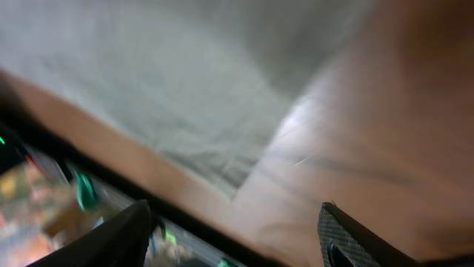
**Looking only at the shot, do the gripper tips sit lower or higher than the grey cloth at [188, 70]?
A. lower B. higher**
A. lower

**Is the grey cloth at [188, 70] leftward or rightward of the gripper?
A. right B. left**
B. left

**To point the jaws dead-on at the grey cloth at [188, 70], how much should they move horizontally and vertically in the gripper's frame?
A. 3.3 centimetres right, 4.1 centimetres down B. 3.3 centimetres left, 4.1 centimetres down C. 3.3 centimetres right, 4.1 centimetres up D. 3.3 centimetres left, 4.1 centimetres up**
D. 3.3 centimetres left, 4.1 centimetres up

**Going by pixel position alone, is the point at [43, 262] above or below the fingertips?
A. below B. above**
A. below

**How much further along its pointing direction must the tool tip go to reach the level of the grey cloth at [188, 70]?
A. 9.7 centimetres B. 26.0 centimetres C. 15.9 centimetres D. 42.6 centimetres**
A. 9.7 centimetres

